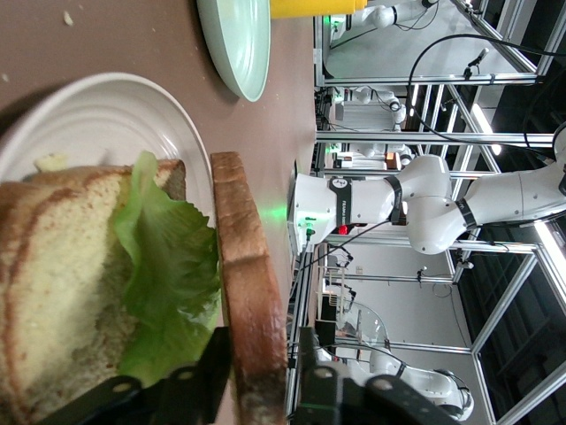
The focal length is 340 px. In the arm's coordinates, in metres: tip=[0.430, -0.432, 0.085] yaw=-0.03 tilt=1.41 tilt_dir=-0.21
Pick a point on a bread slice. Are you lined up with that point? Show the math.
Bread slice: pixel (254, 313)
Going straight down, the gripper lands at: (145, 335)
Error right in the image ≈ -0.042 m, ignoring height (the point only appears right of the landing spot because of the viewpoint)
Error up in the image ≈ 0.044 m
Image right, in the arm's axes = (cos(yaw), sin(yaw)) = (cos(-0.03), sin(-0.03)) = (1.000, -0.030)
Image up, in the arm's axes = (-sin(yaw), cos(yaw)) = (0.030, 1.000)
Move = error right · image right + error up · image up = -0.042 · (1.000, -0.030) + 0.044 · (0.030, 1.000) = (-0.041, 0.045) m
New position = tip + move = (0.430, -0.432) + (-0.041, 0.045) = (0.389, -0.387) m
Distance to move = √((-0.041)² + 0.045²) = 0.061 m
Lined up (within 0.02 m)? 0.061 ≥ 0.02, so no
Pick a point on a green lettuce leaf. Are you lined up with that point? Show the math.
Green lettuce leaf: pixel (172, 292)
Going straight down, the gripper lands at: (145, 335)
Error right in the image ≈ 0.012 m
Error up in the image ≈ 0.018 m
Image right, in the arm's axes = (cos(yaw), sin(yaw)) = (cos(-0.03), sin(-0.03)) = (1.000, -0.030)
Image up, in the arm's axes = (-sin(yaw), cos(yaw)) = (0.030, 1.000)
Move = error right · image right + error up · image up = 0.012 · (1.000, -0.030) + 0.018 · (0.030, 1.000) = (0.013, 0.018) m
New position = tip + move = (0.430, -0.432) + (0.013, 0.018) = (0.443, -0.414) m
Distance to move = √(0.013² + 0.018²) = 0.022 m
Lined up (within 0.02 m)? 0.022 ≥ 0.02, so no
